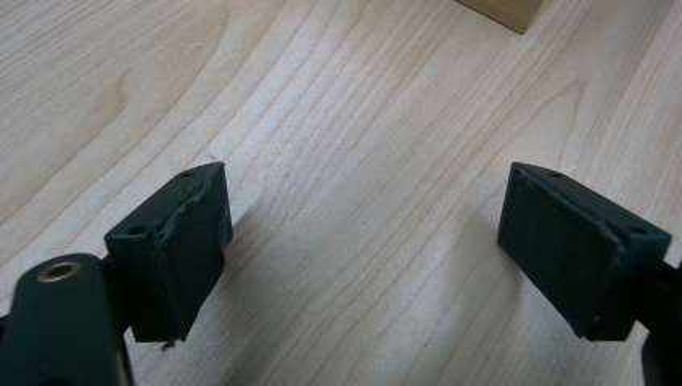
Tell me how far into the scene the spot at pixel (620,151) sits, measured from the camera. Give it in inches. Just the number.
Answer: 4
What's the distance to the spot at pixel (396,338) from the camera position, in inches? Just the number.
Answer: 4
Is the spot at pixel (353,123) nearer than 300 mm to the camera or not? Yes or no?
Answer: Yes
